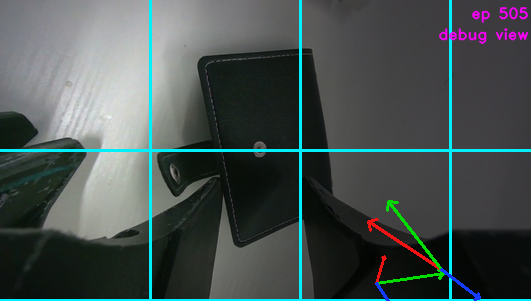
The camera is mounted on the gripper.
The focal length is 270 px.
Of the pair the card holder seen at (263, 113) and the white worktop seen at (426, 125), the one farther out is the white worktop.
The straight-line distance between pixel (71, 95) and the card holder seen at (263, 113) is 9.4 cm.
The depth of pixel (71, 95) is 13.0 cm.
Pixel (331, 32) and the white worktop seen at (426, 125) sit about 12.6 cm from each other.
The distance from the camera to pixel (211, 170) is 15.4 cm.
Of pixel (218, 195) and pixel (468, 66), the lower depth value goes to pixel (218, 195).
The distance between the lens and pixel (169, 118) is 15.0 cm.
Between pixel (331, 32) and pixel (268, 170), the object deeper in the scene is pixel (331, 32).
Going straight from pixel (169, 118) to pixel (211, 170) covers 3.7 cm.
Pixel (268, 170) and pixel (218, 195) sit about 3.2 cm from each other.
